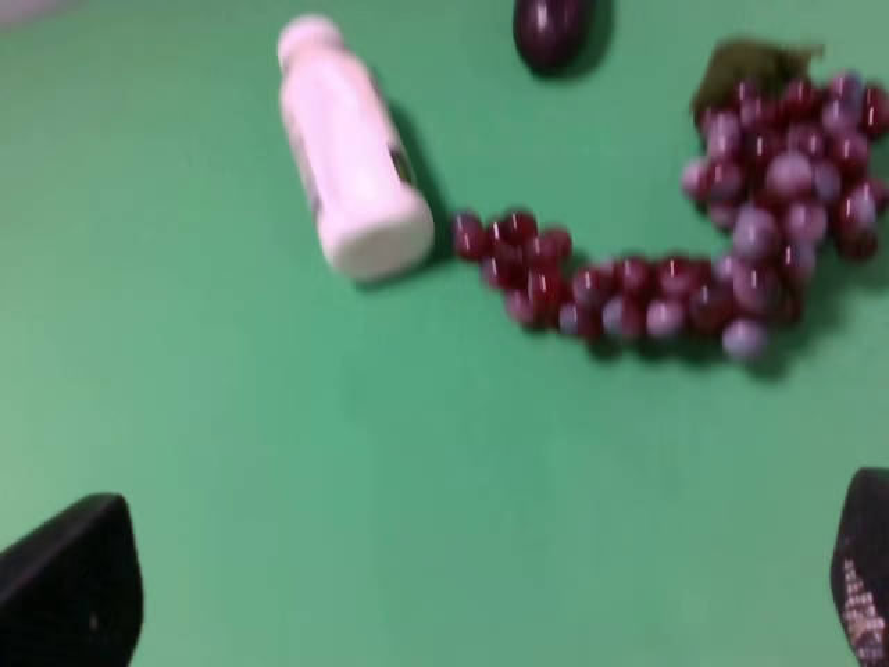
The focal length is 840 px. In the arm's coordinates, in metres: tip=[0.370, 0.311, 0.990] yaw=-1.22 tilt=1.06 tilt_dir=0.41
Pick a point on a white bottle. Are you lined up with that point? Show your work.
White bottle: pixel (346, 150)
Going straight down, the gripper lands: below the image
Offset right in the image ≈ -0.062 m
Offset up in the image ≈ 0.240 m
Image right, in the arm's axes = (cos(yaw), sin(yaw)) = (cos(-1.22), sin(-1.22)) = (0.344, -0.939)
Image up, in the arm's axes = (-sin(yaw), cos(yaw)) = (0.939, 0.344)
Move = offset right × image right + offset up × image up = -0.062 × (0.344, -0.939) + 0.240 × (0.939, 0.344) = (0.204, 0.141) m
Goal = tip + move = (0.370, 0.311) + (0.204, 0.141) = (0.574, 0.452) m
Distance to move = √(0.204² + 0.141²) = 0.248 m
Lined up (within 0.02 m)? 0.248 ≥ 0.02, so no
